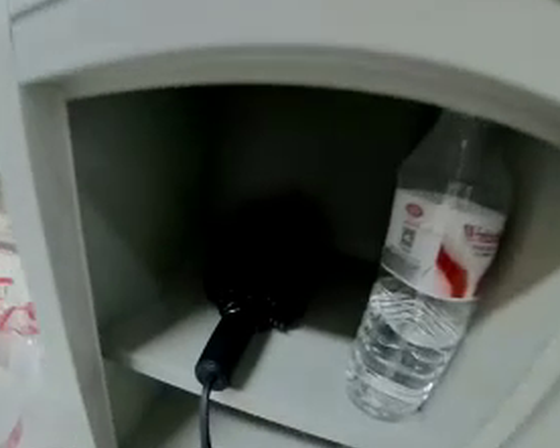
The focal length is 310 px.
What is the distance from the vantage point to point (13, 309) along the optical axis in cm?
57.1

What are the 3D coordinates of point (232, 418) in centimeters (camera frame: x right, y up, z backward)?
(-5.3, -29.6, -41.7)

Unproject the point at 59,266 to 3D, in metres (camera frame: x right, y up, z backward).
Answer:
(-0.129, -0.021, -0.151)

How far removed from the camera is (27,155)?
0.404 feet

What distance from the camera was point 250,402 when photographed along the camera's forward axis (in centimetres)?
22.5

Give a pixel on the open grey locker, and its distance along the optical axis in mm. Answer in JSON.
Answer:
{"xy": [305, 394], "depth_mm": 243}

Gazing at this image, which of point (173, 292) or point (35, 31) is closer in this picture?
point (35, 31)

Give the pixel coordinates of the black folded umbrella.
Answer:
(272,266)

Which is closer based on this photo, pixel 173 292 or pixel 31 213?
pixel 31 213

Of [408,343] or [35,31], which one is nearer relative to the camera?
[35,31]

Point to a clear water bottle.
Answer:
(425, 290)

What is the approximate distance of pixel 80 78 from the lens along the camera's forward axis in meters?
0.114

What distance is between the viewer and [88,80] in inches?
4.61

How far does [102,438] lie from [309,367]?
0.703 feet

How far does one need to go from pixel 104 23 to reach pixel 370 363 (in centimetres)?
25.9

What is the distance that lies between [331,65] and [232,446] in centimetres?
45.6

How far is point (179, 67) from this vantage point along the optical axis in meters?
0.113

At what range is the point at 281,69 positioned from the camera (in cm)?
11.2

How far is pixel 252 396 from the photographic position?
22.7 cm

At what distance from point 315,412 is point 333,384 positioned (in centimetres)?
3.7
